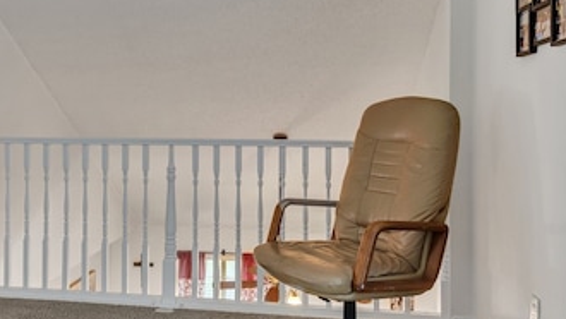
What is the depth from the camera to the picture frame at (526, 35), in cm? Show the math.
Edge pixels: (526, 8), (526, 56)
Physical span parallel to the image plane ≈ 18.6 cm
Apparent span = 56 - 8 = 48 px
Focal length ≈ 560 px
Distance = focal length · physical span / apparent span = 560 · 18.6 / 48 = 217.0 cm
